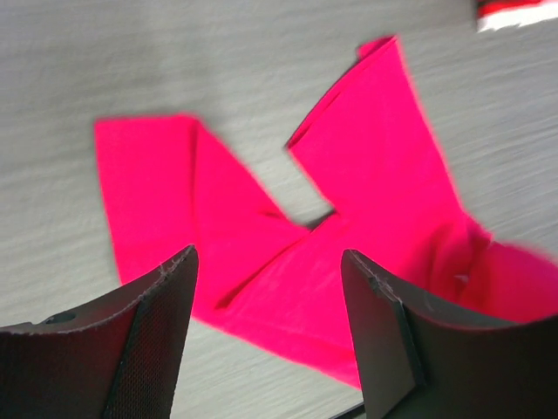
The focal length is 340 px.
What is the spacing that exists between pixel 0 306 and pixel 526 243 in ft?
2.029

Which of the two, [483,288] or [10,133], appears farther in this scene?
[483,288]

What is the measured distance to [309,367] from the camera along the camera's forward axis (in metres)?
0.405

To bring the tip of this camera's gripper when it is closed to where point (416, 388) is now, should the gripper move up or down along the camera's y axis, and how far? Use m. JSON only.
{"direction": "down", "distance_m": 0.020}

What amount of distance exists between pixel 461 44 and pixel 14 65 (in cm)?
41.7

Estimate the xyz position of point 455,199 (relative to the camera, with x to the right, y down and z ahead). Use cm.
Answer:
(21.4, -1.5, 41.5)

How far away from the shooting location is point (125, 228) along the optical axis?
0.297 meters

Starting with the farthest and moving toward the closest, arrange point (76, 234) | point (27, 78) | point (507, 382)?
1. point (76, 234)
2. point (27, 78)
3. point (507, 382)

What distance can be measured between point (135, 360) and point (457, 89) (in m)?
0.417

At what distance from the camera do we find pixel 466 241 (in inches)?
16.67

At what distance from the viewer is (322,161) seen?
1.132 feet

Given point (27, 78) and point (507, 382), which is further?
point (27, 78)

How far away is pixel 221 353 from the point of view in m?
0.359

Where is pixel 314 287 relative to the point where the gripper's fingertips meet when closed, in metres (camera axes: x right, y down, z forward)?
(0.041, 0.066, 0.229)

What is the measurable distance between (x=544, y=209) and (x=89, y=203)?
569mm

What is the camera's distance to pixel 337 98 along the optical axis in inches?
13.02

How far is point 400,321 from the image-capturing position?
0.081m

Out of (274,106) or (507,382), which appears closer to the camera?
(507,382)

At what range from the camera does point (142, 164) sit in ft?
0.949

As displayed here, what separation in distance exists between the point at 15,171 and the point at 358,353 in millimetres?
283

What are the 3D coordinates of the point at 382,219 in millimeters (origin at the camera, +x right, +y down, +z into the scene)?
(116, 9, 387)

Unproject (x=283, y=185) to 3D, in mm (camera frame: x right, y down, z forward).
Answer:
(4, -25, 338)

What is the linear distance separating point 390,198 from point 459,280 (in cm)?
14.5

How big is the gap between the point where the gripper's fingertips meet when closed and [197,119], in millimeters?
188

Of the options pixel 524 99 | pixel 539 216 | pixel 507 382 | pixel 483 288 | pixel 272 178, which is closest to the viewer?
pixel 507 382

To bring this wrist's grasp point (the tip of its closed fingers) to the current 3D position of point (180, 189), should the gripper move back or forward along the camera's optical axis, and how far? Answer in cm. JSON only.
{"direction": "forward", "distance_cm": 15.6}

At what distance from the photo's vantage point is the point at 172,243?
314 millimetres
